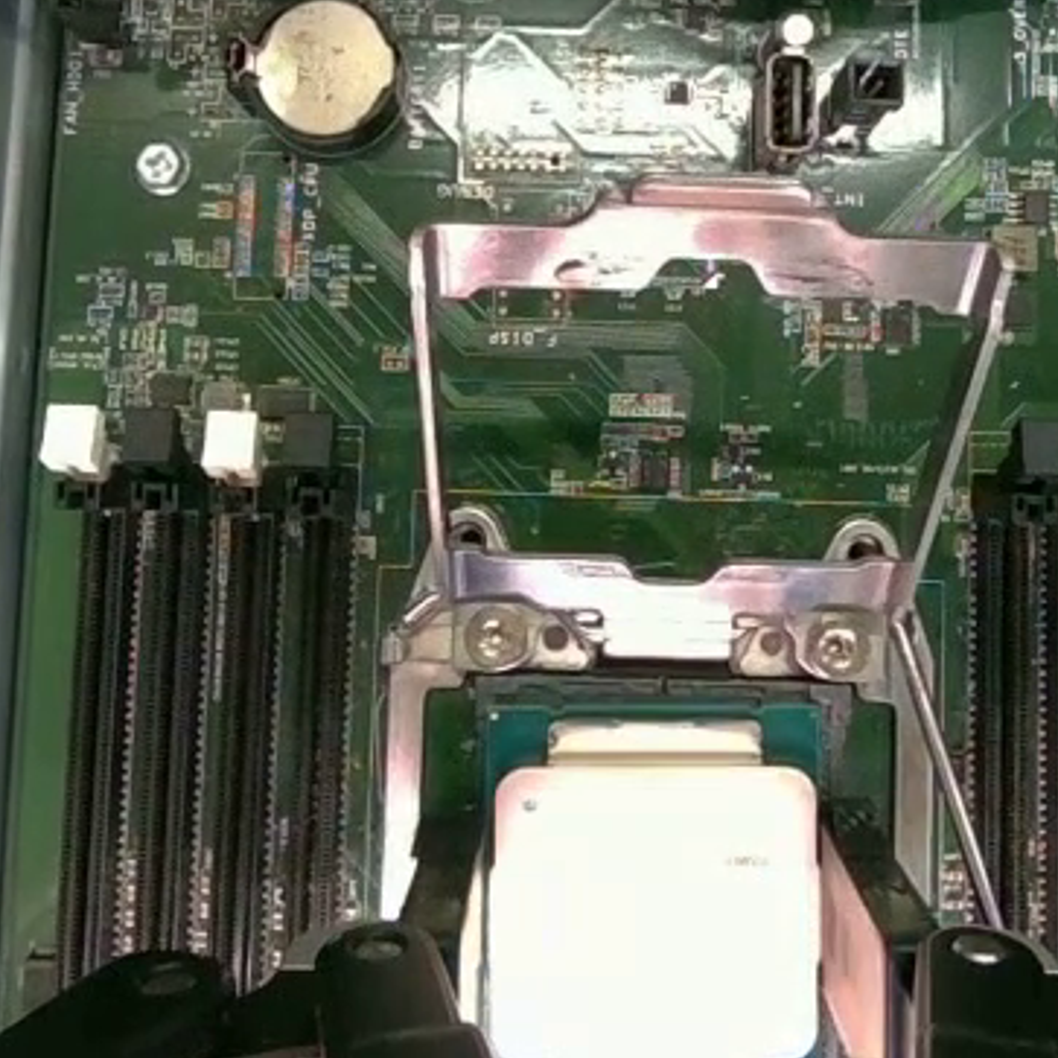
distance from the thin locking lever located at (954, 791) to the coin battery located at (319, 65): 13.4 cm.
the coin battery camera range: 16.3 cm.
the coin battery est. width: 2.1 cm.
